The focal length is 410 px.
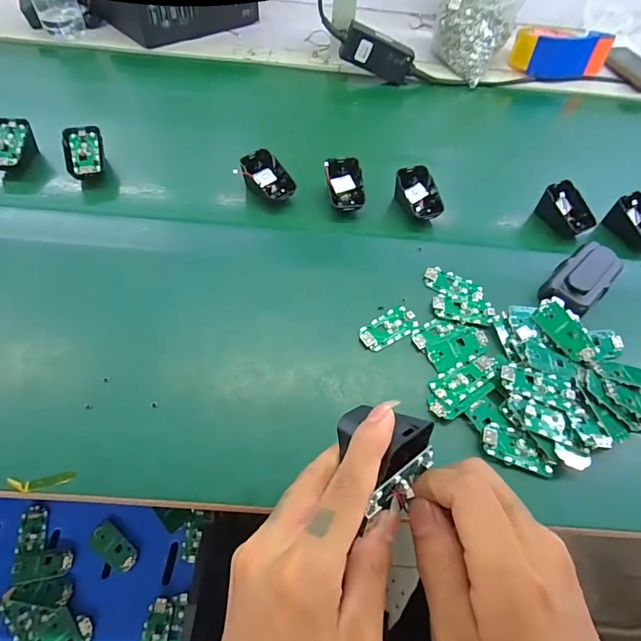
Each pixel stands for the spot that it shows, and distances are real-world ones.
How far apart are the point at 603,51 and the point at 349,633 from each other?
0.936 metres

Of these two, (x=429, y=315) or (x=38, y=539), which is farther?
(x=38, y=539)

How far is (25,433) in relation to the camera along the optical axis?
1.102ft

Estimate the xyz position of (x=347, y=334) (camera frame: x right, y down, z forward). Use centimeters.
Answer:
(2.7, 1.4, 41.2)

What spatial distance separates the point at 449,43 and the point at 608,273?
502mm

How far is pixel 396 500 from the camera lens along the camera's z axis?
0.687 ft

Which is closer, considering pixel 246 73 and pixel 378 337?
pixel 378 337

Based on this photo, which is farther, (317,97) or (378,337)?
(317,97)

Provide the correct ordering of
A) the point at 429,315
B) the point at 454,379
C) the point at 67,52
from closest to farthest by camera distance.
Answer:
the point at 454,379 < the point at 429,315 < the point at 67,52

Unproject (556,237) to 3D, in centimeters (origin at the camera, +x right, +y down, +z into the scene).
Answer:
(29.5, -10.4, 51.6)

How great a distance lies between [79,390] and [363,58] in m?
0.638

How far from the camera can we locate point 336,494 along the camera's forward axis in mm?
178

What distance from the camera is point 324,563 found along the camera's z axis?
0.164 meters

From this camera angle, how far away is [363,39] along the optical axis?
2.122 ft

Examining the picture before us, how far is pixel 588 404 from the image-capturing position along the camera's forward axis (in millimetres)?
367

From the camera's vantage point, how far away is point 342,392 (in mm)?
379

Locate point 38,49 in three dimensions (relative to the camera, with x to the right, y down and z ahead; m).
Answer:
(-0.495, -0.474, 0.721)

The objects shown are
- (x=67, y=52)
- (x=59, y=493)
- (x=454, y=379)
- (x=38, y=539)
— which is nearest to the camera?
(x=59, y=493)

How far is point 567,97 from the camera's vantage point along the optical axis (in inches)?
30.94

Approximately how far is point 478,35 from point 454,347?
591 millimetres

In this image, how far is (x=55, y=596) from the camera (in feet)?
1.527

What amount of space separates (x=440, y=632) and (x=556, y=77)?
88.3 centimetres

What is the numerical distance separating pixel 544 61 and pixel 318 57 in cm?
39.7
